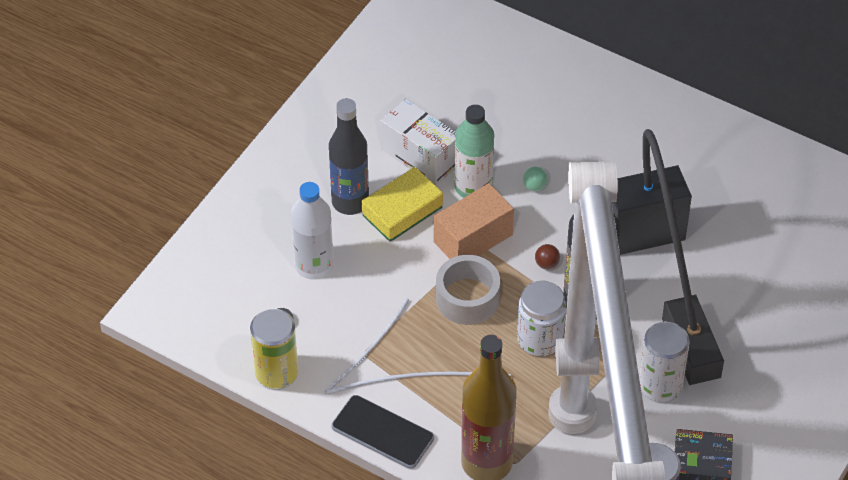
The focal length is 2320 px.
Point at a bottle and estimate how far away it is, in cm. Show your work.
Position in the image: (488, 416)
Edges: (462, 406), (515, 408)
Size in the image = √((515 − 462)² + (408 − 406)²) = 53 px
True size ≈ 7.4 cm
Distance = focal length × true size / size in the image = 2320 × 7.4 / 53 = 323.9 cm
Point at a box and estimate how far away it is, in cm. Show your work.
Position in the image: (474, 223)
Edges: (438, 245), (509, 204)
Size in the image = √((509 − 438)² + (245 − 204)²) = 82 px
True size ≈ 12.8 cm
Distance = focal length × true size / size in the image = 2320 × 12.8 / 82 = 362.1 cm
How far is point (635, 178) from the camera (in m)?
3.573
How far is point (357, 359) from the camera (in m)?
3.502
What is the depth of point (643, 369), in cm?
342.6
